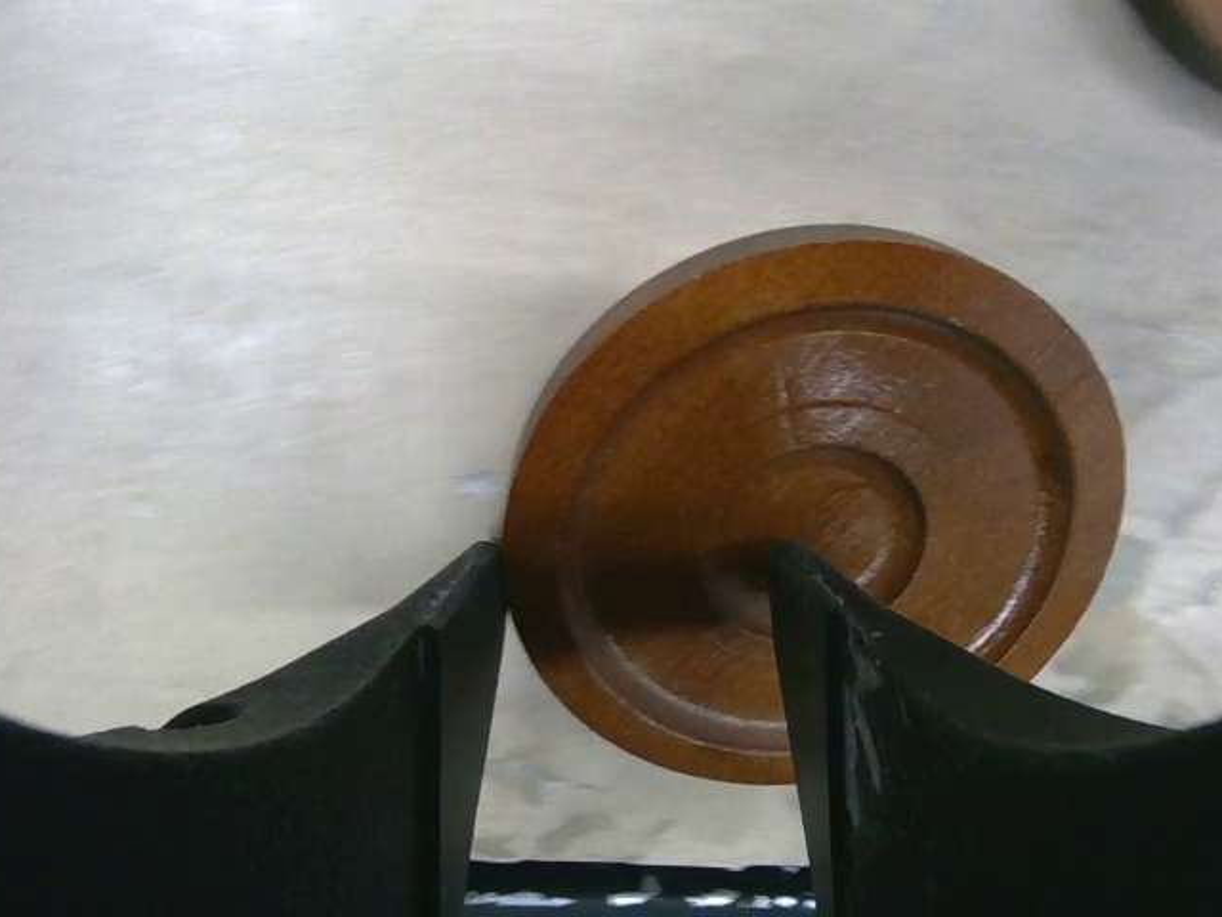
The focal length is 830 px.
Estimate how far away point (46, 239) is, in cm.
12.2
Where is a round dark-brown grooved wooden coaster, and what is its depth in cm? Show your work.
Location: (831, 392)
Endpoints: (514, 618), (1093, 365)
Span in the image = √((1093 − 514)² + (618 − 365)²) = 632 px
Physical span ≈ 10.6 cm
Distance = focal length × physical span ÷ span in the image = 830 × 10.6 ÷ 632 = 13.9 cm
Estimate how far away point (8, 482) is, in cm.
13.9
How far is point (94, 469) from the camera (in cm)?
13.9
